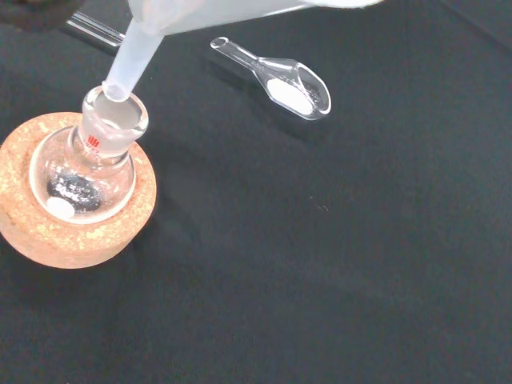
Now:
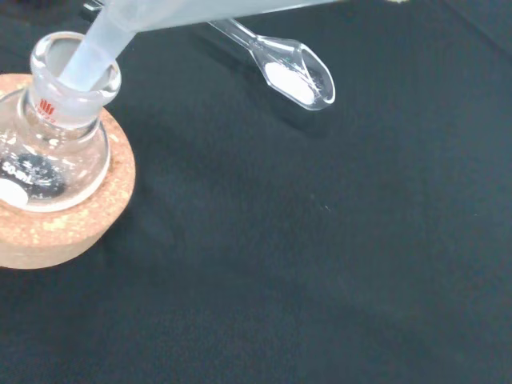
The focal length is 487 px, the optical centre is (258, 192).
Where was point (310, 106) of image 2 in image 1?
[308, 116]
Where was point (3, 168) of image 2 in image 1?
[56, 189]
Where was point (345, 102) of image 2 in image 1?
[341, 110]
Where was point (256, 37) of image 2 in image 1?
[257, 59]
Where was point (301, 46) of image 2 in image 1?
[297, 64]
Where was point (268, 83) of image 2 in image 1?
[270, 98]
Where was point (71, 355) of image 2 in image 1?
[111, 336]
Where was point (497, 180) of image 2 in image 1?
[490, 173]
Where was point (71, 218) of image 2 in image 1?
[108, 228]
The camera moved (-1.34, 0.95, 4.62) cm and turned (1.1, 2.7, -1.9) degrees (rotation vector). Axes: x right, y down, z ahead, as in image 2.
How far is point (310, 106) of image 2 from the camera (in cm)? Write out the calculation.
In image 1: (308, 116)
Lens distortion: small
Without the rotation = (308, 116) rotated by (-1.1, -2.7, 1.9) degrees = (287, 127)
Shift in x = 287 - 310 = -23 px
Pixels from centre = 287 - 258 = 29 px
Depth = (focal length · move right - pixels from centre · move ahead) / shift = (487 · (-1.34) - 29 · 4.62) / (-23) = (-652.58 - 133.98) / (-23) = -786.56 / (-23) = 34.2 cm
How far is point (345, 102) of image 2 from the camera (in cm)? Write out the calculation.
In image 1: (341, 110)
Lens distortion: small
Without the rotation = (341, 110) rotated by (-1.1, -2.7, 1.9) degrees = (320, 123)
Shift in x = 320 - 345 = -25 px
Pixels from centre = 320 - 258 = 62 px
Depth = (focal length · move right - pixels from centre · move ahead) / shift = (487 · (-1.34) - 62 · 4.62) / (-25) = (-652.58 - 286.44) / (-25) = -939.02 / (-25) = 37.6 cm
